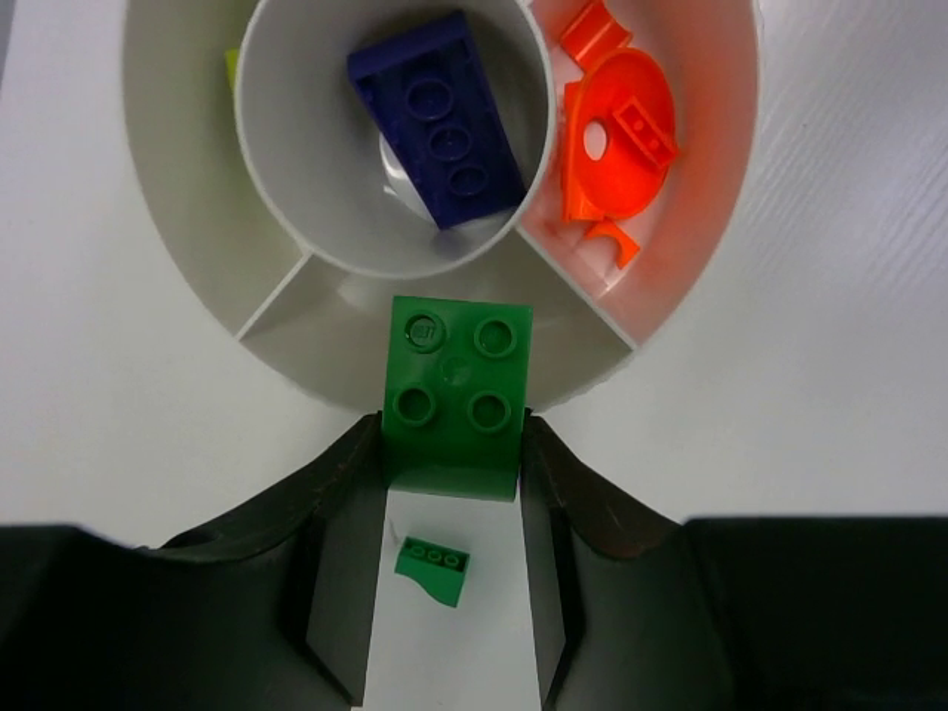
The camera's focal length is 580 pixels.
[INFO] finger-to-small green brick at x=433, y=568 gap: 0.134 metres
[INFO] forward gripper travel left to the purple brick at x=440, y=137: 0.070 metres
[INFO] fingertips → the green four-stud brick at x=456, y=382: 0.024 metres
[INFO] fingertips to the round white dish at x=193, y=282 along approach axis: 0.032 metres
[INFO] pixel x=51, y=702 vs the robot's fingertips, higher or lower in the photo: lower
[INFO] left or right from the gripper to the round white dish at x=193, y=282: left
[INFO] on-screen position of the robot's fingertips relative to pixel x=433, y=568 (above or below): above
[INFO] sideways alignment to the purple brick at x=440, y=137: 0.004 metres left
